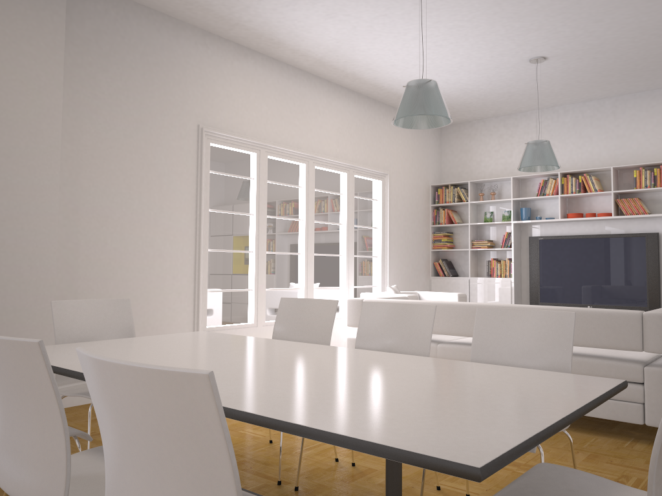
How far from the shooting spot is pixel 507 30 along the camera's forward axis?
5683 mm

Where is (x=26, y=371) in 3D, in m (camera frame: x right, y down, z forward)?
(-0.78, 0.35, 1.47)

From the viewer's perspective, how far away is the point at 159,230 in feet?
17.2

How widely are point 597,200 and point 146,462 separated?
25.6ft

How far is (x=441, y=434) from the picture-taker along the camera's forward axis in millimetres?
1339

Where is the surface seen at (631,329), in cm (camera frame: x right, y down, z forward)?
(197, 61, 376)

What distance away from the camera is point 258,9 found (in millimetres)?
5274

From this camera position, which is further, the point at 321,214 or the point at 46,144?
the point at 321,214

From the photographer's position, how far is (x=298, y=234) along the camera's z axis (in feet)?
22.3

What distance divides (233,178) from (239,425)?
2.79 metres

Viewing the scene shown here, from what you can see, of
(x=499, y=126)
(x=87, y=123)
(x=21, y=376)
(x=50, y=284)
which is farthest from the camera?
(x=499, y=126)

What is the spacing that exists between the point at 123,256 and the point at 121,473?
13.0 ft

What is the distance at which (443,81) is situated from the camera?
23.8ft

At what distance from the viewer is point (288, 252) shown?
663 cm

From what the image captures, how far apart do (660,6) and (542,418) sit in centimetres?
506

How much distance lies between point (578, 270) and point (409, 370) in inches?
253

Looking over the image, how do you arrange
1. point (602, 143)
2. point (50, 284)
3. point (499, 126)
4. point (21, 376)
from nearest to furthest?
1. point (21, 376)
2. point (50, 284)
3. point (602, 143)
4. point (499, 126)

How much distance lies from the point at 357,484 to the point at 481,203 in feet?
21.1

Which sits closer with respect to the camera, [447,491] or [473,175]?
[447,491]

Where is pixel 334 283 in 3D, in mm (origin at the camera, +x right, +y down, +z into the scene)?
(45, 600, 7276)

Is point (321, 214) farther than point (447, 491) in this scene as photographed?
Yes

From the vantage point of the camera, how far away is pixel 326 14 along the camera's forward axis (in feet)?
17.6

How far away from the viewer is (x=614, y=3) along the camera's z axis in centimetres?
511
